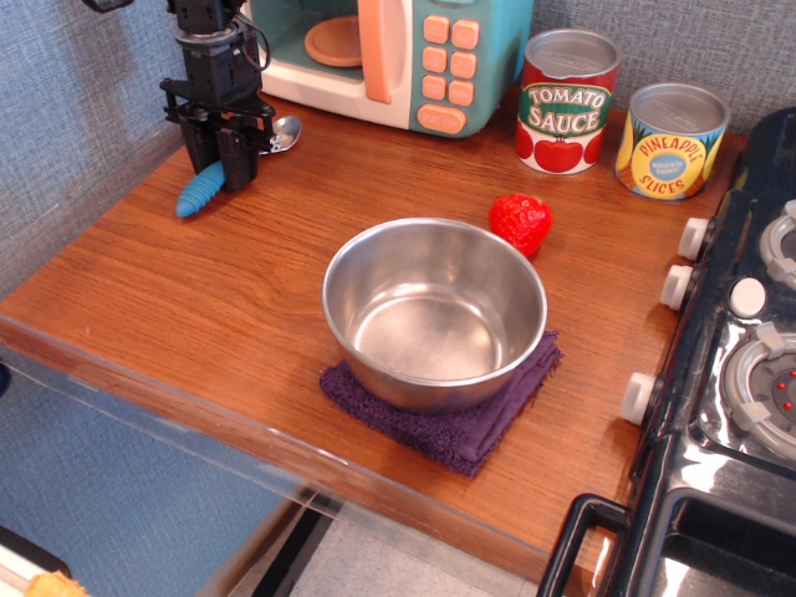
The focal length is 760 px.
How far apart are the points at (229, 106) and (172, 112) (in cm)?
6.5
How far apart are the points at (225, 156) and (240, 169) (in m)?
0.014
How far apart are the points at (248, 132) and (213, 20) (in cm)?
7.5
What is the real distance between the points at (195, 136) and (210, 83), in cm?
5.0
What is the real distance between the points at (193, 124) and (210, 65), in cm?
5.5
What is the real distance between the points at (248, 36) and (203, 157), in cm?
9.4
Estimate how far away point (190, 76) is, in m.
0.512
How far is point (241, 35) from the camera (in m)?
0.509
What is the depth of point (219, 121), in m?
0.535
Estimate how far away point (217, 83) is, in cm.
50.4
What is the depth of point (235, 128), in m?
0.517
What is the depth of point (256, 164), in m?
0.552
